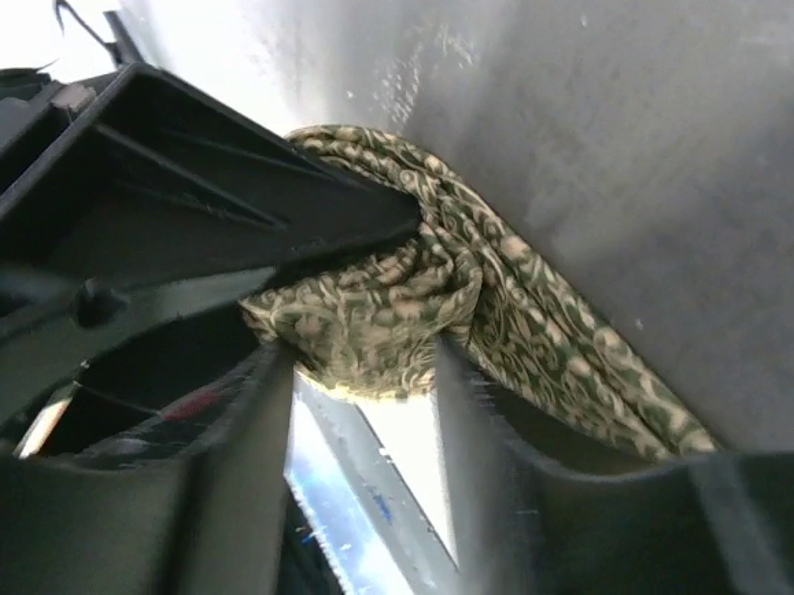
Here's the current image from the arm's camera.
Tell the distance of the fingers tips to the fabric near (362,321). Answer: roughly 0.028 metres
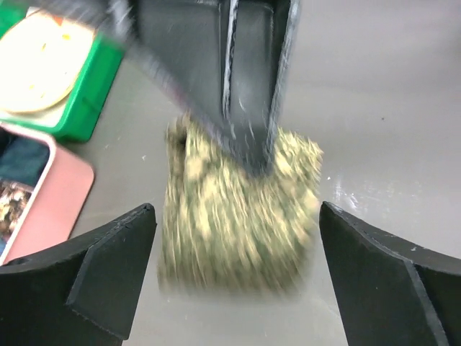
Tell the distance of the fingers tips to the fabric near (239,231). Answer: roughly 0.038 metres
